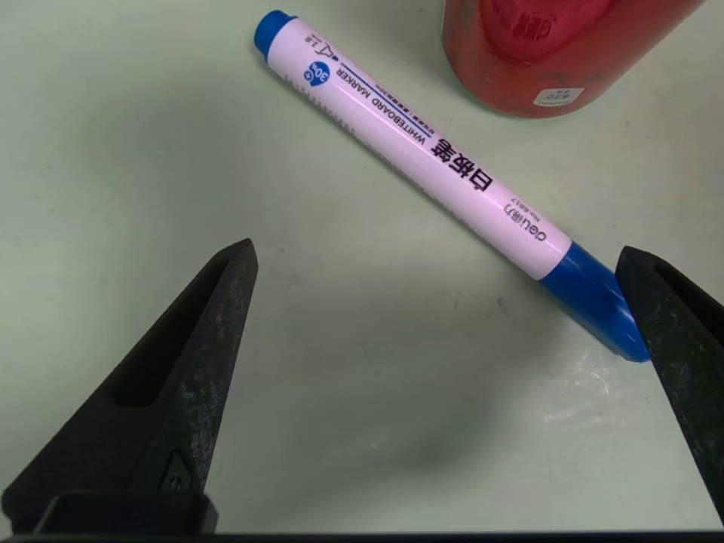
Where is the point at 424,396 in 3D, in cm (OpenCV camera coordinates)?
(1.9, 3.8, 14.8)

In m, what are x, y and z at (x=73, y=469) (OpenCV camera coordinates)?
(-0.038, 0.026, 0.066)

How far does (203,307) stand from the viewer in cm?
9.8

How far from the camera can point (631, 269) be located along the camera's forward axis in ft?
0.36

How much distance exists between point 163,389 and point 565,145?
12.8 centimetres

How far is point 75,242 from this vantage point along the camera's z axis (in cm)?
15.8

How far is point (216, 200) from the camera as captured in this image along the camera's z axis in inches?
6.06

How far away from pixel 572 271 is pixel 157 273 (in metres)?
0.12

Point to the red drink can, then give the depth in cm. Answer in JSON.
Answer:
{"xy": [541, 45], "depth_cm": 10.1}

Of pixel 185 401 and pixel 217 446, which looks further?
pixel 217 446

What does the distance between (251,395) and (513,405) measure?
3.18 inches

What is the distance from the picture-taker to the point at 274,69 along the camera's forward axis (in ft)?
0.47

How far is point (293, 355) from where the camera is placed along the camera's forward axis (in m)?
0.15

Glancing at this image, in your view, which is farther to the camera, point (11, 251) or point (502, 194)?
point (11, 251)

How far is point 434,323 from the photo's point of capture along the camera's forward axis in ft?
0.49

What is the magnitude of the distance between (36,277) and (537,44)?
0.16 m

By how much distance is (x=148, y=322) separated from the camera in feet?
0.51

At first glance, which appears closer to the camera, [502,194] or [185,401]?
[185,401]

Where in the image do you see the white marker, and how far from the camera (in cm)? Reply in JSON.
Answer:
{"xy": [428, 159], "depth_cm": 13.3}
